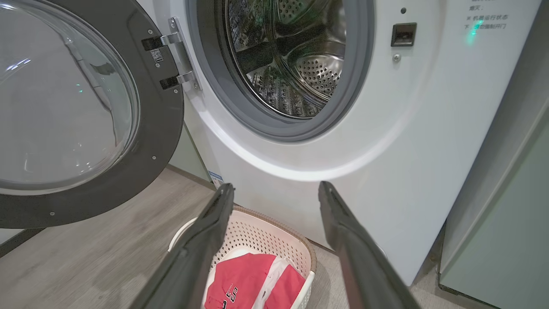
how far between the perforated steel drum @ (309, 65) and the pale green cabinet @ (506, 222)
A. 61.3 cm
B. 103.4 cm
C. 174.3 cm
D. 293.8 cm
A
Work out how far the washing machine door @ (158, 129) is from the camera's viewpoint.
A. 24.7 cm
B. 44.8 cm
B
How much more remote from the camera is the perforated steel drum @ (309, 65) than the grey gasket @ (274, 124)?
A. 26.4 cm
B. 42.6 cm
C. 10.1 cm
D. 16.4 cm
A
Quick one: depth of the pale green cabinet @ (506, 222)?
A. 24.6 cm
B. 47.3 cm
A
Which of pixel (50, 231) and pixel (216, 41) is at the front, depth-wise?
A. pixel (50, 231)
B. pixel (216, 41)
B
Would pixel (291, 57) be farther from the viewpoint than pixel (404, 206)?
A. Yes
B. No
A
